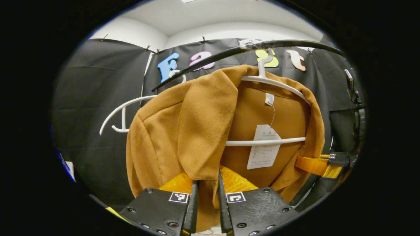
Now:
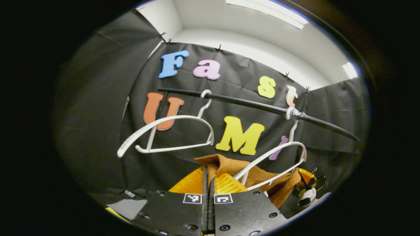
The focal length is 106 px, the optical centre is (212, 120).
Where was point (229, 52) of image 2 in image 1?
[214, 40]
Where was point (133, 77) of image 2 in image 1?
[138, 91]
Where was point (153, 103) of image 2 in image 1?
hidden
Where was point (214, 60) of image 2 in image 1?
[204, 51]
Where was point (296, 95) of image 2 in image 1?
[301, 58]
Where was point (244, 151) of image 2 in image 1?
hidden
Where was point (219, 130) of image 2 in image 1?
hidden
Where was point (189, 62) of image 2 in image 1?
[182, 62]
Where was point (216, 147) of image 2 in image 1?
hidden
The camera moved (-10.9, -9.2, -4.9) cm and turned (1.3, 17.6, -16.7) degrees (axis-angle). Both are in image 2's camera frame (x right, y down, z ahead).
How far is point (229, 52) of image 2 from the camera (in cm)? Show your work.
Match in image 1: (214, 40)
Lens distortion: too large to triangulate
Depth by eye ≈ 74.3 cm
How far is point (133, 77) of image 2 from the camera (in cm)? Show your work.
Match in image 1: (138, 91)
Lens distortion: too large to triangulate
Depth by eye ≈ 55.7 cm
